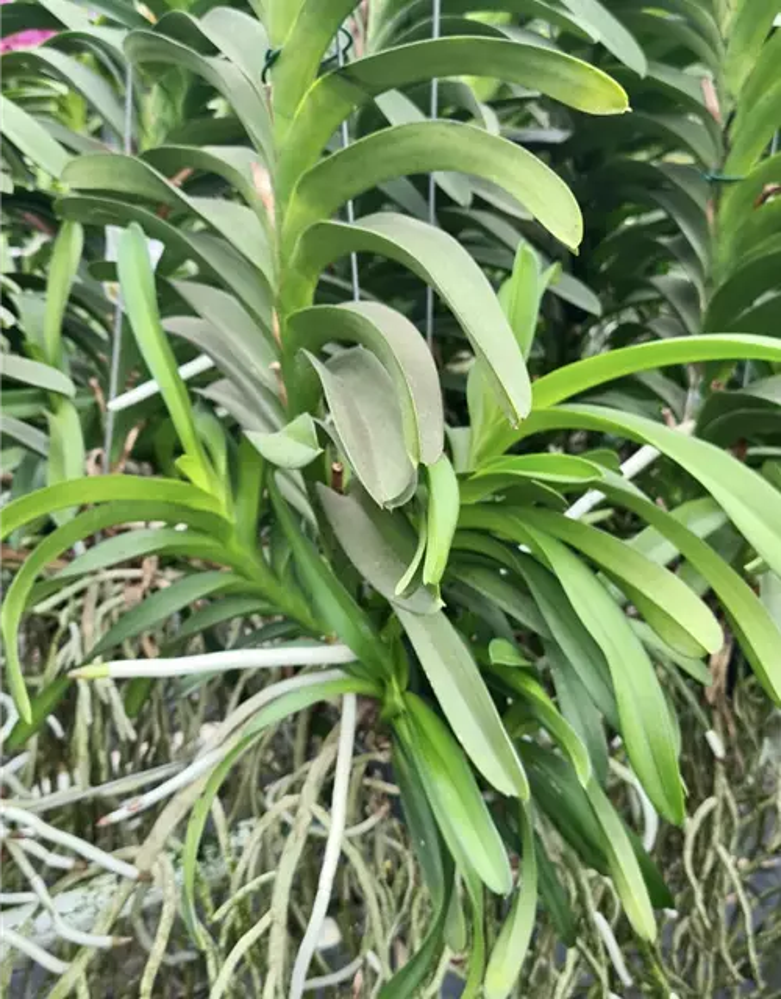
I'm wondering how far the broad green leaf at x=439, y=64 is from the surface at x=355, y=667.
0.436 meters
If I'm looking through this camera, how far away is the broad green leaf at x=439, y=64?
0.713 meters
If you stretched a string from the surface at x=97, y=586 straight to the surface at x=391, y=522, how long would it be?
0.310 meters
What's the depth of the surface at x=483, y=851 in this frame?
0.726 meters
What is the distance between the camera and the surface at x=355, y=667?
0.850 meters
